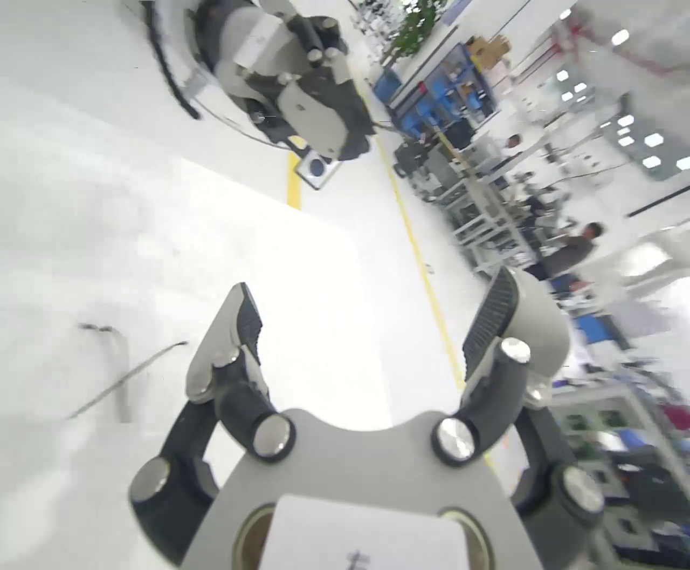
Q: Give me the depth of the spot at (86, 160). [inches] No need to be exact.
A: 12
Q: Quick check: how far is the spot at (86, 160) from the spot at (408, 302) in inches? No need to be exact.
A: 76
Q: Is the spot at (486, 347) more than 6 in from where the picture was taken? (Y/N)
A: N
Q: Estimate the distance that separates the spot at (103, 38) and the spot at (559, 109). [inches] No need to be exact.
A: 180
Q: what is distance of the spot at (337, 108) to the camera
[inches] No need to be exact.
A: 6
Q: Need depth of the spot at (559, 109) from the camera. [inches] No need to be exact.
A: 129
Q: Tell me whether the spot at (408, 302) is closer to the camera than the spot at (103, 38). (Y/N)
A: N
Q: What's the camera depth reading for the spot at (406, 404) in inches? No need to be exact.
A: 58
